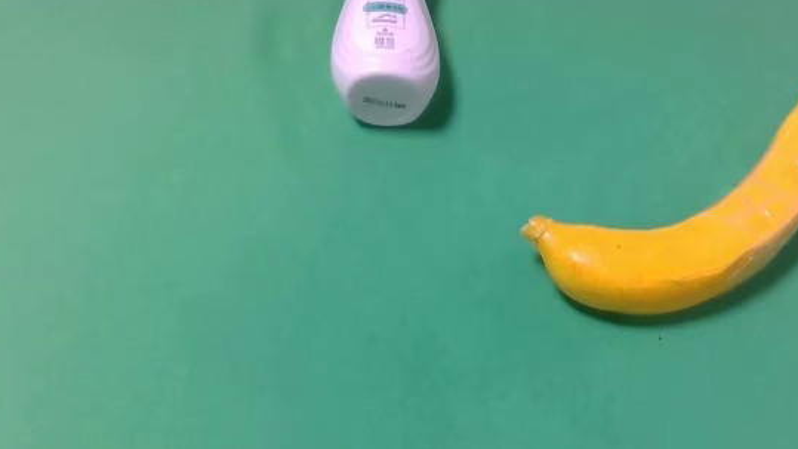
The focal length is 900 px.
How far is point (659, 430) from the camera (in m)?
0.367
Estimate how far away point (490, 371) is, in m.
0.372
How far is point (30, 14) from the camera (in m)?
0.440
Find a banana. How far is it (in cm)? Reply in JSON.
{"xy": [666, 270], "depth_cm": 36.4}
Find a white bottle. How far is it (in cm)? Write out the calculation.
Pixel: (387, 57)
Edge pixels: (332, 54), (438, 54)
Size in the image = 438 - 332 = 106 px
Actual size ≈ 4.7 cm
Depth = focal length × actual size / size in the image = 900 × 4.7 / 106 = 39.9 cm
